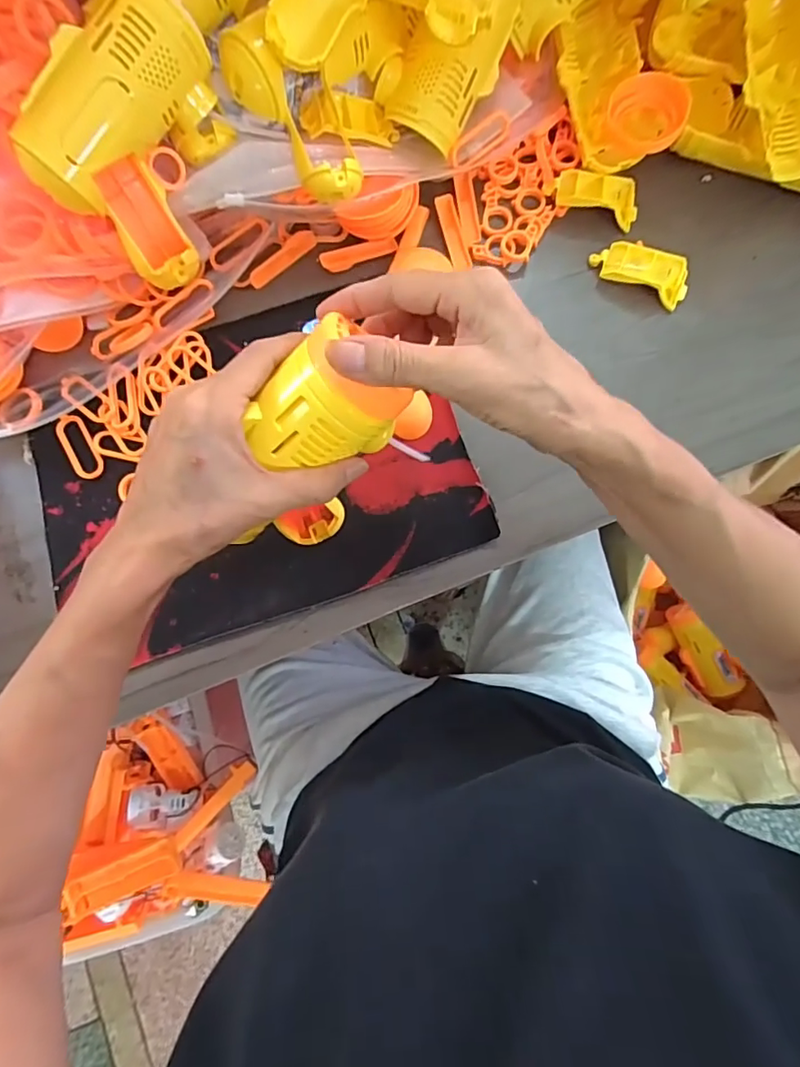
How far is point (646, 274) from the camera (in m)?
0.405
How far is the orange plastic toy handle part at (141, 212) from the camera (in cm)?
36.5
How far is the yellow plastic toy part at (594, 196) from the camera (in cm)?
41.8
